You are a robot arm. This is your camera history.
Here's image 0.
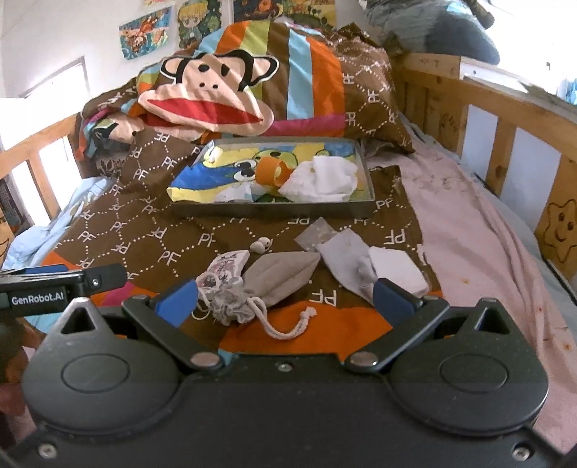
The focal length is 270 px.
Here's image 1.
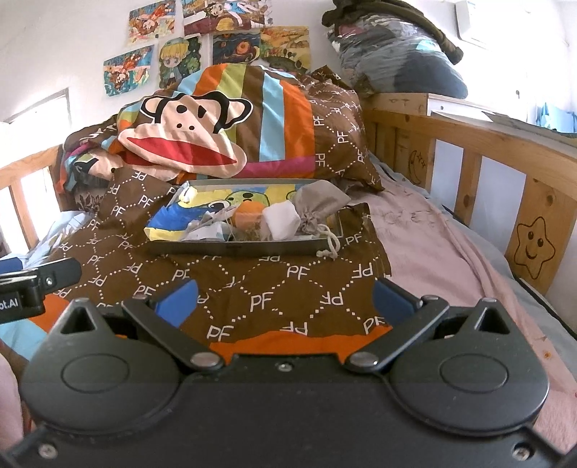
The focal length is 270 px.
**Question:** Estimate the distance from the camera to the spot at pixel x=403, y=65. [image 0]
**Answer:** 883 millimetres

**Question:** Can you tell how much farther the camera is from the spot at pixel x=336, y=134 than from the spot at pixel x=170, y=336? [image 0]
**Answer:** 567 millimetres

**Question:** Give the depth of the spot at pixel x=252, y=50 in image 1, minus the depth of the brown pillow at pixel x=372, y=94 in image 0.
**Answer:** 687 millimetres

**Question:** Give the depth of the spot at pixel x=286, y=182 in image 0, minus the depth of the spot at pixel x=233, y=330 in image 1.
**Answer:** 168 millimetres

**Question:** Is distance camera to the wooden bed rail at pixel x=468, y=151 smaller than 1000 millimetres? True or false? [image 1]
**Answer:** true

